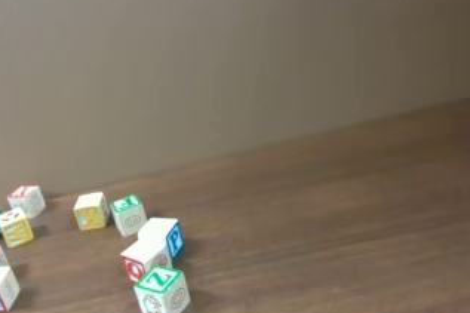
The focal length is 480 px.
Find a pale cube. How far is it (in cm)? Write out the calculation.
Location: (160, 291)
Opposite edges: (145, 275), (181, 312)
Size in pixels = sqrt((181 - 145)**2 + (312 - 275)**2) = 52 px
Physical size ~ 4.1 cm
Depth = focal length * physical size / size in pixels = 480 * 4.1 / 52 = 37.8 cm
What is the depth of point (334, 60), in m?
0.609
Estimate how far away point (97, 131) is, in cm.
61.7
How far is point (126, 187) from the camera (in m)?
0.624
